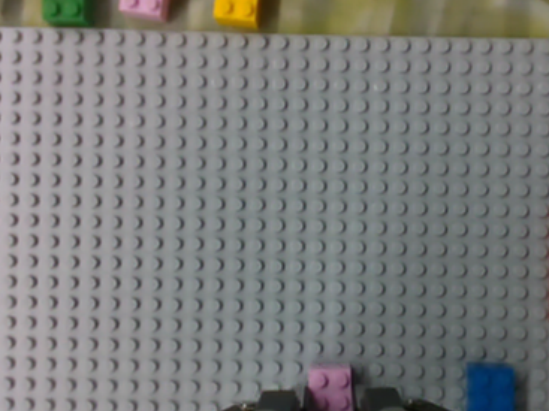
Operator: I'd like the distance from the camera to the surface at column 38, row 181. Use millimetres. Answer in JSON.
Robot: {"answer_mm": 270}
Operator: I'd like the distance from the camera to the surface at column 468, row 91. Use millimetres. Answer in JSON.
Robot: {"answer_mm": 255}
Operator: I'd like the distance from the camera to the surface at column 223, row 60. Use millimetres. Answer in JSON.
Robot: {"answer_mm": 264}
